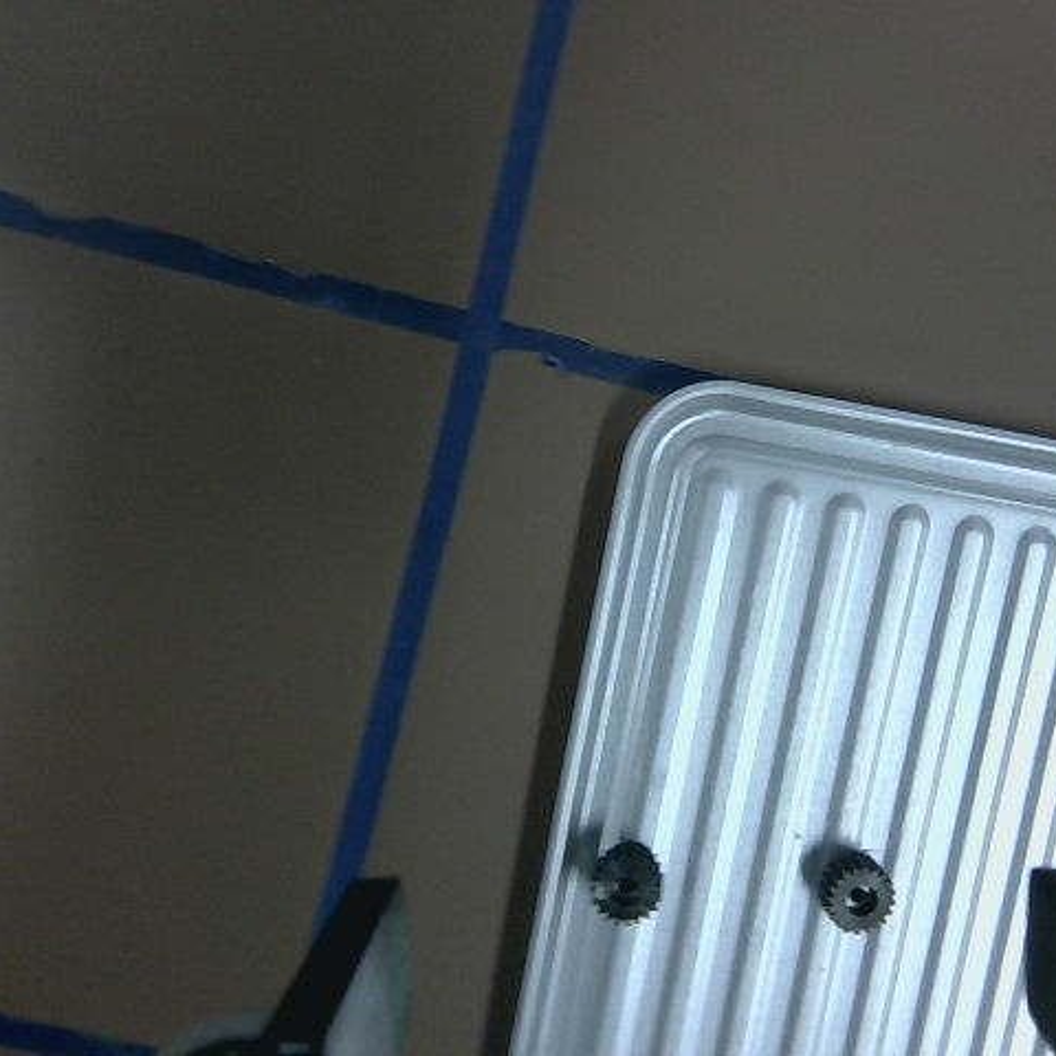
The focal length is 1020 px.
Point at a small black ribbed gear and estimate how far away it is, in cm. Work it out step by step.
Position in the image: (625, 878)
Edge pixels: (625, 841), (625, 922)
Size in the image = 922 - 841 = 81 px
Actual size ~ 2.3 cm
Depth = focal length * actual size / size in the image = 1020 * 2.3 / 81 = 29.0 cm
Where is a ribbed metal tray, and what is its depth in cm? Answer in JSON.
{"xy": [949, 650], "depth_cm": 31.2}
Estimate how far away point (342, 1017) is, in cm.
11.4
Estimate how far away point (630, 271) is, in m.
0.300
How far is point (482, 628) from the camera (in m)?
0.306
